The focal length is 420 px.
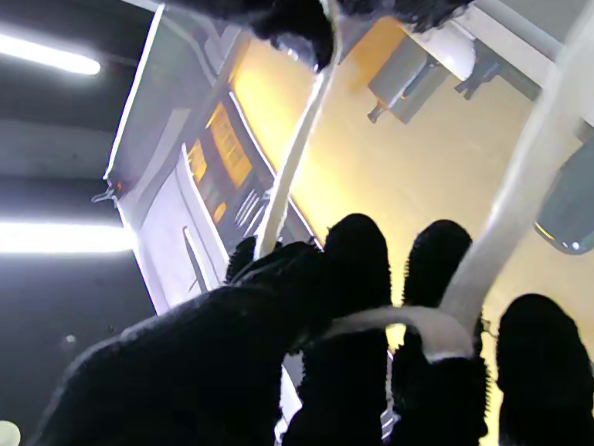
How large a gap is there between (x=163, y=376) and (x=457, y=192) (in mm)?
451

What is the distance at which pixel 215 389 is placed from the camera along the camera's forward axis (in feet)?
0.216

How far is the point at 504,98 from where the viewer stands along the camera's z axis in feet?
1.440

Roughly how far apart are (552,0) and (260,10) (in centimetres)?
44.5

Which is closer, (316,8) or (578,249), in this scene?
(316,8)

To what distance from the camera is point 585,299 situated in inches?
14.43

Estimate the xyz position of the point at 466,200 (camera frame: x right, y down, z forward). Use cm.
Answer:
(18.9, -2.4, 45.6)

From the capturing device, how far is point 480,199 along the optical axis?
0.446 m

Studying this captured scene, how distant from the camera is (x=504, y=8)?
0.456 m

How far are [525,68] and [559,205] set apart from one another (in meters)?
0.151

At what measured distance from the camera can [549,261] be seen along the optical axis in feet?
1.287

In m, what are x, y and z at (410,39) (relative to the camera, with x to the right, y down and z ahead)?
(0.144, -0.229, 0.528)

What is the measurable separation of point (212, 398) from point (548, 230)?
0.424 m

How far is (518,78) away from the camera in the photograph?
434mm

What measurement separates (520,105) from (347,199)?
23.8cm

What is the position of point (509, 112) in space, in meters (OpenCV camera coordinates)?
(0.226, -0.117, 0.434)

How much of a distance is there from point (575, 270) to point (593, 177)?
0.089m

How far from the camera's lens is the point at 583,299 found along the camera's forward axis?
36.8 cm

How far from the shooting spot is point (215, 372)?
0.067 m
